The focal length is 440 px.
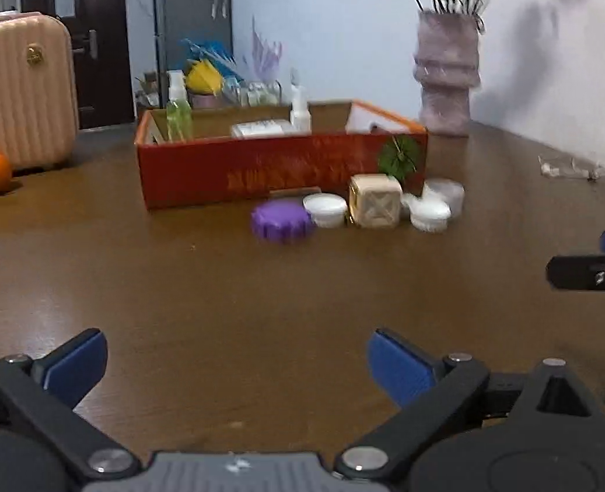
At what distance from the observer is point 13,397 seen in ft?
0.22

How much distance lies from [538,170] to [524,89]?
324mm

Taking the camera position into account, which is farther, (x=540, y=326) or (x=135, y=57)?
(x=135, y=57)

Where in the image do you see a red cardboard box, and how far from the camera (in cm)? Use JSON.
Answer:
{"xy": [283, 172], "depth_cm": 45.6}

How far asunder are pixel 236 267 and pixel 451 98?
2.069 feet

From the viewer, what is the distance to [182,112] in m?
0.56

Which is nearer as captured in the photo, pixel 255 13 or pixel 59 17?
pixel 255 13

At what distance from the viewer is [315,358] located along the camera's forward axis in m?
0.25

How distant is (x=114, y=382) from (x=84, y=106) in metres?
4.89

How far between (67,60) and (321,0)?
1.43 meters

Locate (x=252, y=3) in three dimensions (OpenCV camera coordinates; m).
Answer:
(-0.272, -1.520, 2.431)

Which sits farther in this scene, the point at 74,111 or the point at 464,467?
the point at 74,111

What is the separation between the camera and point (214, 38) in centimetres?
292.8

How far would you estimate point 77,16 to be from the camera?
3773 millimetres

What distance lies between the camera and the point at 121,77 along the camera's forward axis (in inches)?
167.59

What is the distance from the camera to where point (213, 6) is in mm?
2816

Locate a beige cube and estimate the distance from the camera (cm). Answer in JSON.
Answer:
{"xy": [374, 201], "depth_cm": 40.0}

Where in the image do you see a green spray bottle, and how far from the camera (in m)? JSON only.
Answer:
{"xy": [179, 111], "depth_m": 0.556}

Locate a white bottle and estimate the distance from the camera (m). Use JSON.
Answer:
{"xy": [300, 111], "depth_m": 0.604}

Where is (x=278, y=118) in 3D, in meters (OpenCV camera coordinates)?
(-0.034, -0.196, 0.650)

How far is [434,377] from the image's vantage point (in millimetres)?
100

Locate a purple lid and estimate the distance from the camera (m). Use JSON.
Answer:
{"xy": [281, 222], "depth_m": 0.383}
